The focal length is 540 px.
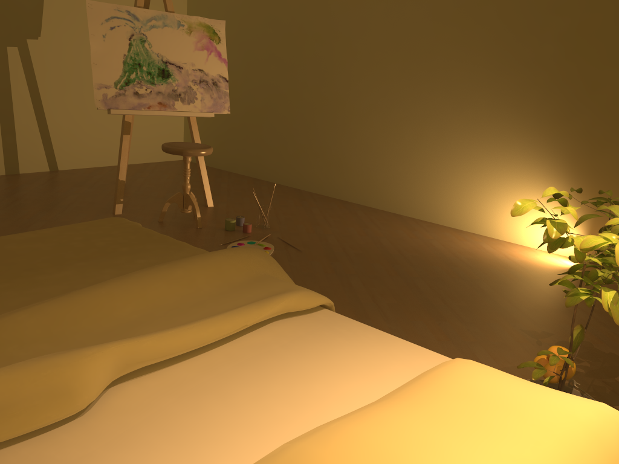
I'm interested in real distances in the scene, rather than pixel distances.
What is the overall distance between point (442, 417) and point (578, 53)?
350cm

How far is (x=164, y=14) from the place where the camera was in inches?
154

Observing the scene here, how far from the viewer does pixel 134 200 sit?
14.1 feet

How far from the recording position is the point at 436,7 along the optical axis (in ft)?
13.7

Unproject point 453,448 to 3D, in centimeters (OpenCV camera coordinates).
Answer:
(22, 34, 84)

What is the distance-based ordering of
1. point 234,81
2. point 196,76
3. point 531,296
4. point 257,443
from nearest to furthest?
point 257,443 < point 531,296 < point 196,76 < point 234,81

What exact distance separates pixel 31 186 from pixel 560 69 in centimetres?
417

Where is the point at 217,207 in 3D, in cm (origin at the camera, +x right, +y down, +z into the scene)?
(-75, -20, 433)

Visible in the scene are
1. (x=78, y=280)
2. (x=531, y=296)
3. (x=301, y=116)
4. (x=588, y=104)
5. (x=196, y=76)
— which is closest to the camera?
(x=78, y=280)

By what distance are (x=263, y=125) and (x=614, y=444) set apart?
4847 mm

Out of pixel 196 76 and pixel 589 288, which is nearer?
pixel 589 288

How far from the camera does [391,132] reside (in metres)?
4.60

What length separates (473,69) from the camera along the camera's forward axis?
409 centimetres

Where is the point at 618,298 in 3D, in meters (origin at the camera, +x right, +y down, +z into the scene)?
(0.69, 0.15, 1.19)

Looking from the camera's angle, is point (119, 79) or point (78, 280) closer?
point (78, 280)

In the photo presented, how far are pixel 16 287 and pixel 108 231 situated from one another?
1.96ft

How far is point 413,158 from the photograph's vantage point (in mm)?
4515

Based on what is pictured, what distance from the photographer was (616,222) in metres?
1.23

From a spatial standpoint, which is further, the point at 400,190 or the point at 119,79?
the point at 400,190

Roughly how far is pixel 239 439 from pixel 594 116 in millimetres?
3524

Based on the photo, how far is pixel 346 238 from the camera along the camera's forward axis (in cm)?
382

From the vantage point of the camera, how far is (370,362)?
142 cm

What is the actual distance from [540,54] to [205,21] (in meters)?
2.48
